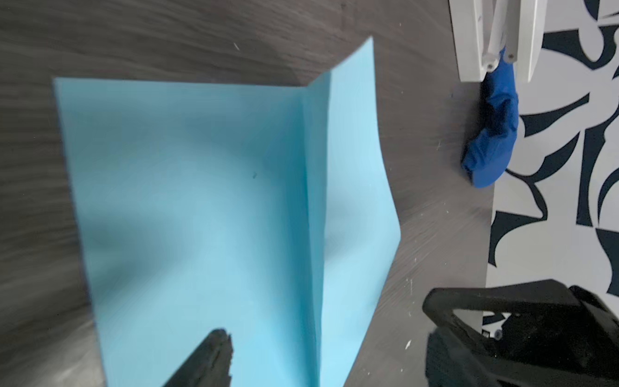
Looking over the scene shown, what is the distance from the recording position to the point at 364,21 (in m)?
0.187

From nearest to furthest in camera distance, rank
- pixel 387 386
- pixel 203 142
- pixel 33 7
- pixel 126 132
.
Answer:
pixel 33 7 < pixel 126 132 < pixel 203 142 < pixel 387 386

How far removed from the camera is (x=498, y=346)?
0.184m

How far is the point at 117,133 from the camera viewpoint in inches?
3.85

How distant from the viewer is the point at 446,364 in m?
0.083

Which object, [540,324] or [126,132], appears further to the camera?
[540,324]

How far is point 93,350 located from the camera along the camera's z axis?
10.3 cm

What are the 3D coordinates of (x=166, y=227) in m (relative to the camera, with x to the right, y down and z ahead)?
(-0.050, 0.011, 0.114)

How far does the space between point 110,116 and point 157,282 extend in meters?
0.055

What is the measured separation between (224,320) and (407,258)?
0.197m

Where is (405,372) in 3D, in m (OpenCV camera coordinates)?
(0.097, 0.167, 0.320)

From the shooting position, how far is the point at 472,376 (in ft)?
0.242

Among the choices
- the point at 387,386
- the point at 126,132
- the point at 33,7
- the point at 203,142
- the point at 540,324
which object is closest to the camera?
the point at 33,7

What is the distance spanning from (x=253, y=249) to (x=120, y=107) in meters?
0.076

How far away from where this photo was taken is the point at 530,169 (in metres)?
0.586

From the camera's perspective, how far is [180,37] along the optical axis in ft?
0.350

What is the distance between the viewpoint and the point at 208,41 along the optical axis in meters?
0.114

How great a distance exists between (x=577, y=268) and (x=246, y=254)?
677 mm

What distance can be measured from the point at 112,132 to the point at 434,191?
297 millimetres

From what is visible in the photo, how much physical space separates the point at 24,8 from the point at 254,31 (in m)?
0.072

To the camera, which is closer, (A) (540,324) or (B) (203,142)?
(B) (203,142)

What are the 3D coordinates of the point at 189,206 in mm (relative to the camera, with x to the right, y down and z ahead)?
(-44, 4, 120)

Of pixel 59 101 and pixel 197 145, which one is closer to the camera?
pixel 59 101
